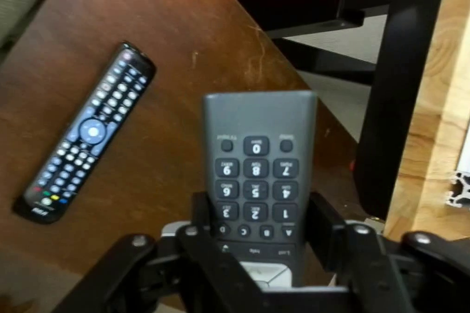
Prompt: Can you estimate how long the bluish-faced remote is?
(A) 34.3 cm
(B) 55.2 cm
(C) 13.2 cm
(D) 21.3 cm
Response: D

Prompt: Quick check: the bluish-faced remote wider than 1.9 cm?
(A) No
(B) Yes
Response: B

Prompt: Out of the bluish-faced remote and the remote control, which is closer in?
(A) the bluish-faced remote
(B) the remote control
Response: B

